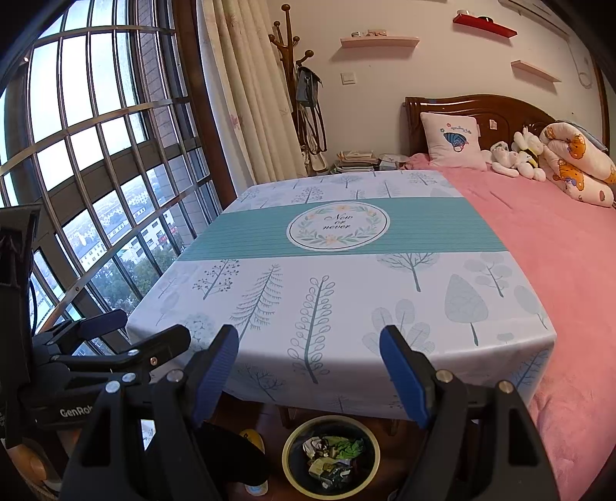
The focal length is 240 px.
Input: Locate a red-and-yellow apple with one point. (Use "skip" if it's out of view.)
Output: skip
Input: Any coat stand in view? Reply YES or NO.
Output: YES
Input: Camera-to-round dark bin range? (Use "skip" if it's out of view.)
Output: 0.512 m
